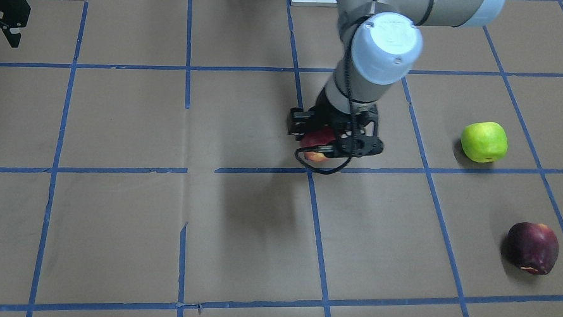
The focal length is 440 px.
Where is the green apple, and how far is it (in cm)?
(481, 142), 84.0 cm
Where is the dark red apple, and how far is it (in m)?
(532, 247), 0.747 m
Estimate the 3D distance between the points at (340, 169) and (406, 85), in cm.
27.0
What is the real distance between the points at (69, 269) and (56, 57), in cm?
45.1
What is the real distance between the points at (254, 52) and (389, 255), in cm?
49.8
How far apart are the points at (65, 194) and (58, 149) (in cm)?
9.7
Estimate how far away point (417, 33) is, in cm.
52.2
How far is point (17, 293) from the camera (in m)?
0.730
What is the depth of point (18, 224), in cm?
79.0
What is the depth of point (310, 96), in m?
0.947
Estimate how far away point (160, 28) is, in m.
1.026
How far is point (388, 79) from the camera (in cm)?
53.6
